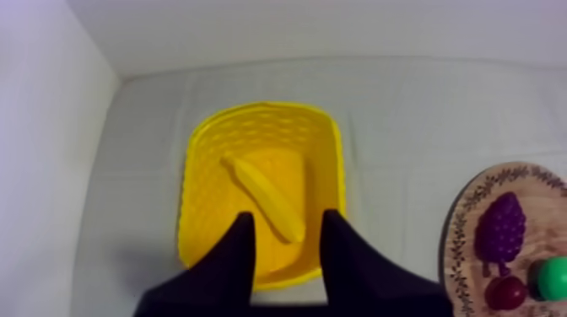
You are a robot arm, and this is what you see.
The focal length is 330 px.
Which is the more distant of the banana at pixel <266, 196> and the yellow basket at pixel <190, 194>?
The banana.
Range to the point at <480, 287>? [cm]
About 38.8 cm.
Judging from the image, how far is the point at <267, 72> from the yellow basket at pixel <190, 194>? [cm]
About 29.6 cm.
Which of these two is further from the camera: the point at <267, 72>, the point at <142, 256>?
The point at <267, 72>.
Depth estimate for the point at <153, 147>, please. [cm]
About 53.9 cm.
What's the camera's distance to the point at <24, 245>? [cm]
About 36.7 cm.
